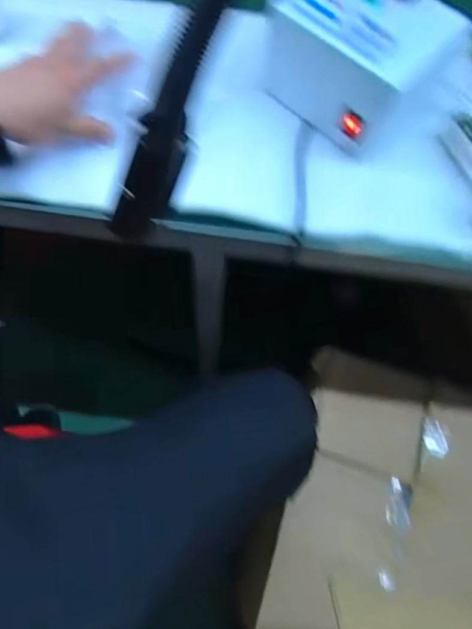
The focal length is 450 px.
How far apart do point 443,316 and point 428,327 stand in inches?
1.14

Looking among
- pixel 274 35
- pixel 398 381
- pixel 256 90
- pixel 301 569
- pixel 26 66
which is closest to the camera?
pixel 26 66

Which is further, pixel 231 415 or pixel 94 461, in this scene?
pixel 231 415

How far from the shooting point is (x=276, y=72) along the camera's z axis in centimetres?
52.5

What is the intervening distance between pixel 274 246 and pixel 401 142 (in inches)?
7.69

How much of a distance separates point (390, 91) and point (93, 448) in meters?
0.485

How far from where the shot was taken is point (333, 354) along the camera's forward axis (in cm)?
81.4

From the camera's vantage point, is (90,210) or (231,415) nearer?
(90,210)

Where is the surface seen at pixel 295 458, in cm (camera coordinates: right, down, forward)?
(6.8, 16.7, 53.4)

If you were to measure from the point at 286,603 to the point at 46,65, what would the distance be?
77.7cm

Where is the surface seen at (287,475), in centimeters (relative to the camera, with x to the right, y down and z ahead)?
(5.9, 18.6, 53.3)

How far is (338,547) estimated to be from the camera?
2.347 feet

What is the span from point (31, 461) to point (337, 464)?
1.629 ft

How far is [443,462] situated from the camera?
0.818 meters

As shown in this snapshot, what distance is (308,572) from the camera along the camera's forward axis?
27.71 inches

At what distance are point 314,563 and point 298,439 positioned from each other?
11.56 inches

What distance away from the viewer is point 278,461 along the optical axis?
0.528 m

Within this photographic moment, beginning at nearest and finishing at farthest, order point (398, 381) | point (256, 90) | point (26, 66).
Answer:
1. point (26, 66)
2. point (256, 90)
3. point (398, 381)

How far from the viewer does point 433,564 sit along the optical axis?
0.762 m

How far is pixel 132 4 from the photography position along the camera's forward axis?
22.45 inches

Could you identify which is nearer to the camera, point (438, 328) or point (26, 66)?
point (26, 66)

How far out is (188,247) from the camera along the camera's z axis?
20.26 inches

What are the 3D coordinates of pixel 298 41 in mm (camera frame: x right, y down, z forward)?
(67, -296, 480)
